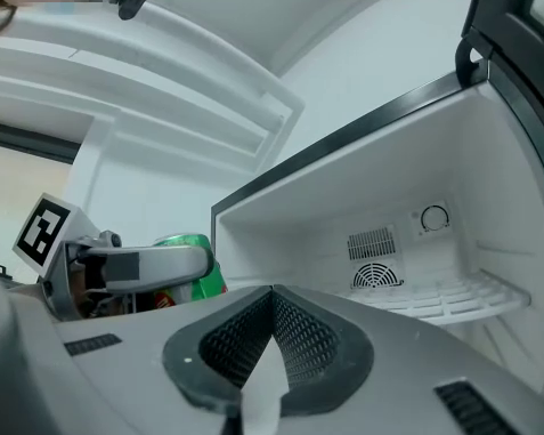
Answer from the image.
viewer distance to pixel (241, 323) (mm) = 79
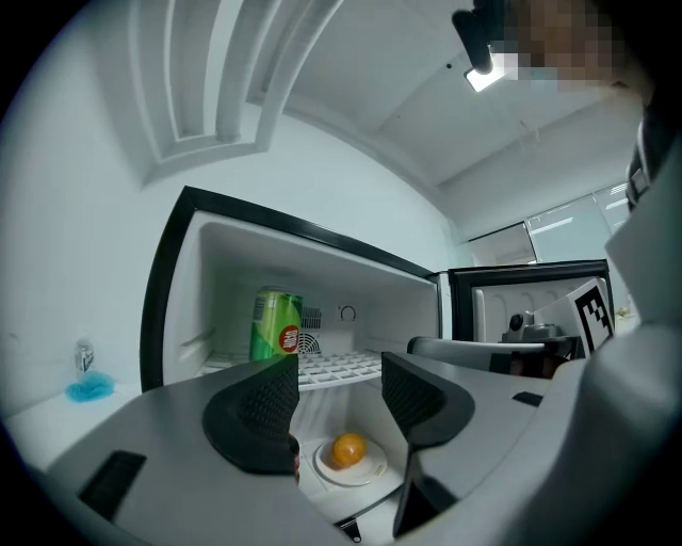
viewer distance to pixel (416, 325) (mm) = 302
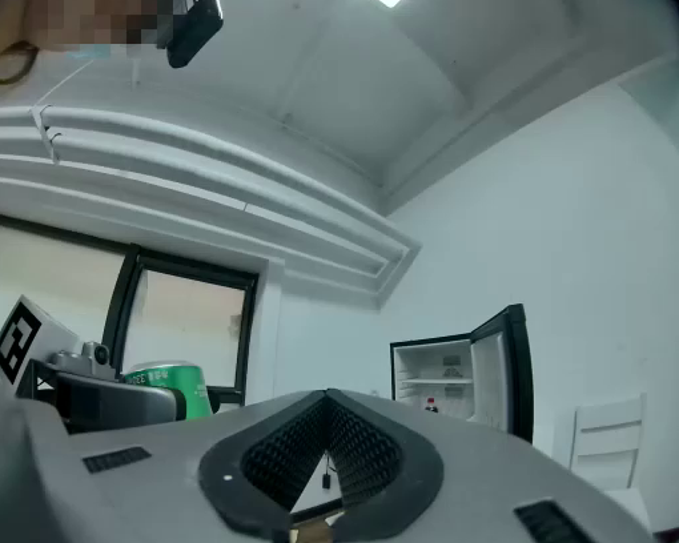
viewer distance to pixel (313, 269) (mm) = 1561
